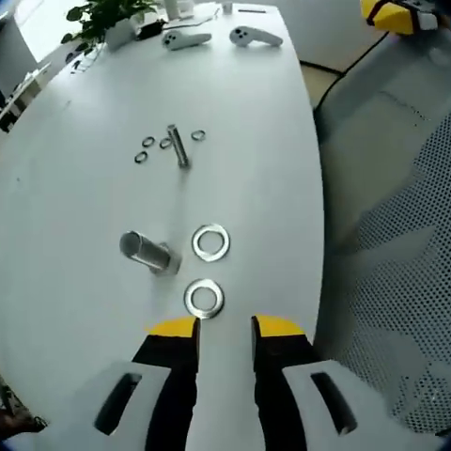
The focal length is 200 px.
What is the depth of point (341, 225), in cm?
19.4
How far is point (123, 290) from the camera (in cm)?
17.7
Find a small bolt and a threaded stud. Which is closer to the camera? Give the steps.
Small bolt: pixel (178, 147), depth ≈ 18.3 cm
Threaded stud: pixel (145, 253), depth ≈ 13.1 cm
Compare the depths: 13.1 < 18.3
Closer: threaded stud
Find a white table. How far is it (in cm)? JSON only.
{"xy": [59, 282], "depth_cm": 18.3}
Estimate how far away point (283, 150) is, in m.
0.21
